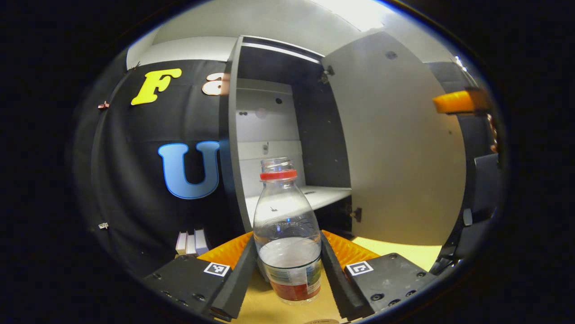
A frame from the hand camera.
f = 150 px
[request] ok so the point at (304, 114) and the point at (397, 145), which one is further away from the camera in this shot
[reply] The point at (304, 114) is further away.
[request] How far is the point at (218, 215) from where the picture was taken? No need to be exact.
[reply] Depth: 613 mm.
[request] Find the depth of the point at (397, 215). No need to be exact.
[reply] Looks like 308 mm.
[request] How far does the point at (265, 220) lie from the point of view of this shot? No need to be exact.
[reply] Around 96 mm.
[request] distance the point at (397, 145) and the point at (265, 220)
No need to be exact.
[reply] About 389 mm apart.
[request] How far into the scene is the point at (366, 147), counting from the camera? No need to be exact.
[reply] Somewhere near 395 mm.
[request] Is the point at (365, 170) less than 200 mm out from the lens? Answer yes or no.
[reply] No
